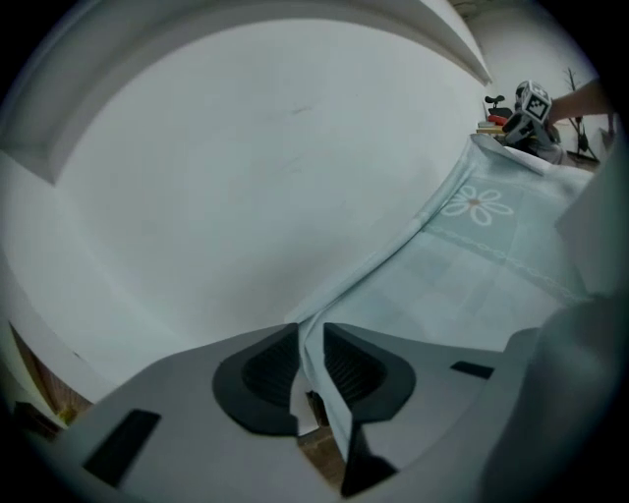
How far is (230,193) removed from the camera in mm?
254

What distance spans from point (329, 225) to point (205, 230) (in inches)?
11.12

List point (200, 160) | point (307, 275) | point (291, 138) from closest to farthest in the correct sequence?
point (200, 160) < point (291, 138) < point (307, 275)

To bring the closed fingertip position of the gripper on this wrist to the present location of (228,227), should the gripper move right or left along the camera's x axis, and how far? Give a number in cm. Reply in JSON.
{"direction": "left", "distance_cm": 18.1}

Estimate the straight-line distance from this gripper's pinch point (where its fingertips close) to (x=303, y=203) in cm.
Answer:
27.0

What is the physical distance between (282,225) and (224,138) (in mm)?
212

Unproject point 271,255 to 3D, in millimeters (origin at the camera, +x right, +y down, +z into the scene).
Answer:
(-97, 8, 337)

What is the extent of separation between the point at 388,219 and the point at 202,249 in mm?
527

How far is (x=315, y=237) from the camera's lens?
367 mm

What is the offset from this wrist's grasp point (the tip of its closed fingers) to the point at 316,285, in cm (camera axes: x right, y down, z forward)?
(0.3, 4.3, 31.5)

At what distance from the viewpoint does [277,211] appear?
1.005ft

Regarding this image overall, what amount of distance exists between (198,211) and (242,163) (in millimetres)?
126

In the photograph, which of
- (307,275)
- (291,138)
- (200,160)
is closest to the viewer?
(200,160)

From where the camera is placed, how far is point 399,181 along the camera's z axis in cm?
42.0

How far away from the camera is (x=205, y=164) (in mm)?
214

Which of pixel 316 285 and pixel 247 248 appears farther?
pixel 316 285

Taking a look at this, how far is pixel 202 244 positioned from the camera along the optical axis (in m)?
0.263

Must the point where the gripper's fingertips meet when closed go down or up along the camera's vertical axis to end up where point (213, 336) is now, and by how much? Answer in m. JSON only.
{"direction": "down", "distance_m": 0.187}

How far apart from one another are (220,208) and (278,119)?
213mm

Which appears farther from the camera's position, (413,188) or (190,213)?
(413,188)

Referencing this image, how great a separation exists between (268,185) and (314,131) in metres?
0.158

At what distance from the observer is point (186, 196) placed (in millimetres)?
219

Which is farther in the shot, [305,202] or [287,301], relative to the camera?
[287,301]

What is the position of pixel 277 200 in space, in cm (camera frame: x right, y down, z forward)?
(-7.5, -10.9, 29.8)

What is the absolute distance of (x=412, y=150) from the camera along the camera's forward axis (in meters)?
0.399

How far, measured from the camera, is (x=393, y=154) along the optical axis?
14.69 inches

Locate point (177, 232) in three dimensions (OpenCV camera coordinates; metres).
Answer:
(-0.270, -0.040, 0.232)
